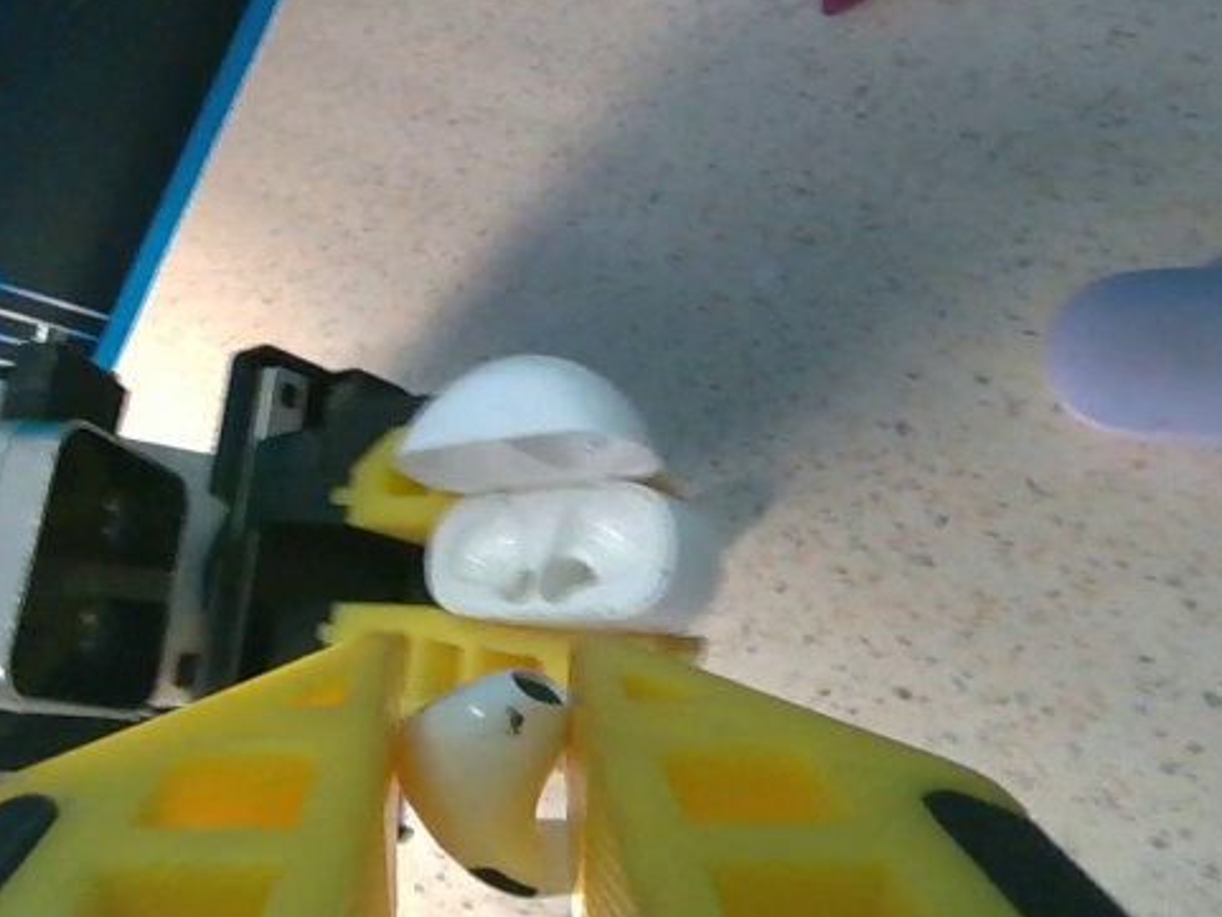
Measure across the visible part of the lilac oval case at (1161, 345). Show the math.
Physical span ≈ 4.0 cm
Edges: (1161, 270), (1161, 438)
Span in pixels = 438 - 270 = 168 px
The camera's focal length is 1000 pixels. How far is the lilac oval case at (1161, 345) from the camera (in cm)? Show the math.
Distance = focal length * physical span / span in pixels = 1000 * 4.0 / 168 = 23.8 cm
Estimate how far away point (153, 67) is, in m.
0.720
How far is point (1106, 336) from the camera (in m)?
0.238
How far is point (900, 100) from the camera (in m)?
0.325
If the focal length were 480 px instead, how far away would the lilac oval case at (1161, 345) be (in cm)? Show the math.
Distance = focal length * physical span / span in pixels = 480 * 4.0 / 168 = 11.4 cm
